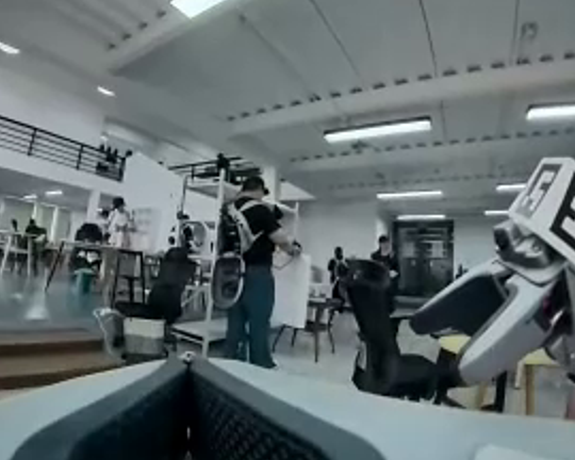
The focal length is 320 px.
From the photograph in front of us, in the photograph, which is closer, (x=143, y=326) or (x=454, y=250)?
(x=143, y=326)

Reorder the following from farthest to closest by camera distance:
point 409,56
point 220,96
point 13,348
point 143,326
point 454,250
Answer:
1. point 454,250
2. point 220,96
3. point 409,56
4. point 143,326
5. point 13,348

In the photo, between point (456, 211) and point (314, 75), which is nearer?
point (314, 75)

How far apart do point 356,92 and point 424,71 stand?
0.75m

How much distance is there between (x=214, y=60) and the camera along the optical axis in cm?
279.6

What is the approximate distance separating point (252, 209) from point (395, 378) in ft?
5.80

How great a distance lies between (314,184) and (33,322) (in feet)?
15.34

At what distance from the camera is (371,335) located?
1.90 meters

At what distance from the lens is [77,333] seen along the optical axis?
232.6cm

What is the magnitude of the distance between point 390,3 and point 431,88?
1.24 meters

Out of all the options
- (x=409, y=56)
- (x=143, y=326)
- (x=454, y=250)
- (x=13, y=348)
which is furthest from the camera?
(x=454, y=250)

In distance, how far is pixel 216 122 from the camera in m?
4.00

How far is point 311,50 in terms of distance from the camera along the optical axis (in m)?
2.69

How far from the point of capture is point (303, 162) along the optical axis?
519.8cm

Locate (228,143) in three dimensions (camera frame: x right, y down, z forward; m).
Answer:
(-0.768, -1.188, 4.267)

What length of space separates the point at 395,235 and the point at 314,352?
3303 mm

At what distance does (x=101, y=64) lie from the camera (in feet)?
7.90

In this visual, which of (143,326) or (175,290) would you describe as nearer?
(143,326)

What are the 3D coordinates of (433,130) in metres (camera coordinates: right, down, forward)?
(2.018, -1.284, 4.310)

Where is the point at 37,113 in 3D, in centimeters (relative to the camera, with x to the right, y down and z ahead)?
(-452.3, -217.4, 448.3)

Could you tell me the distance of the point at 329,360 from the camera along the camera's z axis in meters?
3.61

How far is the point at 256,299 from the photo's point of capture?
2.87 meters

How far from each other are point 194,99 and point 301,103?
1267 mm
